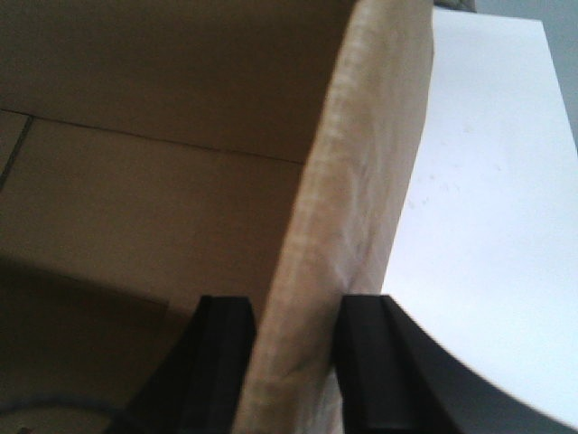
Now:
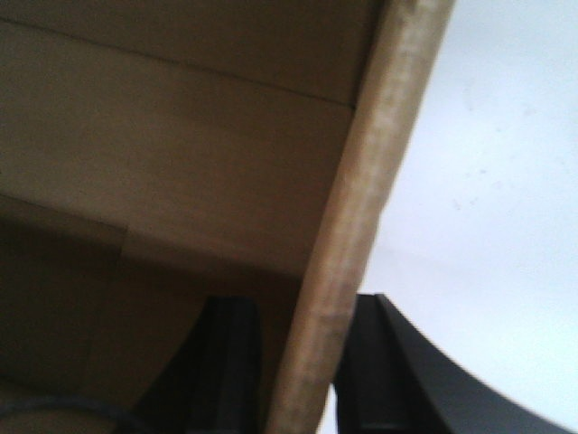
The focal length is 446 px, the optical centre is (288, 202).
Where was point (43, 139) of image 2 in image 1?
[56, 183]
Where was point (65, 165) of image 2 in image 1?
[74, 205]
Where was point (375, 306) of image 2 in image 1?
on the gripper
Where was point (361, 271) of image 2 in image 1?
moved
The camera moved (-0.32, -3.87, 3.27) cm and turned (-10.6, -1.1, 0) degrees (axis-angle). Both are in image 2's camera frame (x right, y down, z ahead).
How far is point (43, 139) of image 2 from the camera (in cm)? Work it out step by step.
Same point in image 1: (56, 183)
Lens distortion: small
With the camera's turn undone = (56, 183) rotated by (10.6, 1.1, 0) degrees = (61, 99)
Shift in y = 99 - 139 = -40 px
Pixels from centre = 99 - 202 = -103 px
Depth = (focal length · move down - pixels from centre · move ahead) / shift = (446 · (-3.87) - (-103) · 3.27) / (-40) = (-1726.02 - (-336.81)) / (-40) = -1389.21 / (-40) = 34.7 cm
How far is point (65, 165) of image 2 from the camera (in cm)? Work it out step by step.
Same point in image 1: (74, 205)
Lens distortion: small
With the camera's turn undone = (74, 205) rotated by (10.6, 1.1, 0) degrees = (81, 122)
Shift in y = 122 - 165 = -43 px
Pixels from centre = 122 - 202 = -80 px
Depth = (focal length · move down - pixels from centre · move ahead) / shift = (446 · (-3.87) - (-80) · 3.27) / (-43) = (-1726.02 - (-261.6)) / (-43) = -1464.42 / (-43) = 34.1 cm
